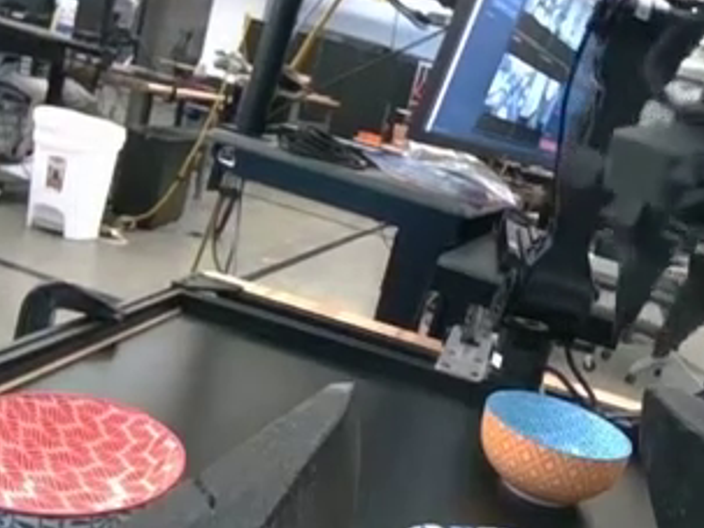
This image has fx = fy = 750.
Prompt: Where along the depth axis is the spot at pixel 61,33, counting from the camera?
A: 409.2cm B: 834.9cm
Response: A

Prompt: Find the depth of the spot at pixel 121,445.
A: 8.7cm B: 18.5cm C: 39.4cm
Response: C

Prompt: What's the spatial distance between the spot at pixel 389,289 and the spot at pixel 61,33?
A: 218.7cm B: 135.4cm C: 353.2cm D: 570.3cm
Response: C

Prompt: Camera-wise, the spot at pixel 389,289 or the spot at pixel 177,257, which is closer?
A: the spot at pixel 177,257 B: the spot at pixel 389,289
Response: B

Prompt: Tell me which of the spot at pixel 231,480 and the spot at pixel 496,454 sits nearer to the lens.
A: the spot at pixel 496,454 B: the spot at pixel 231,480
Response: B

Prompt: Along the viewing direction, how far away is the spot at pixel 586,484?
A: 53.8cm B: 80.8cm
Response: A

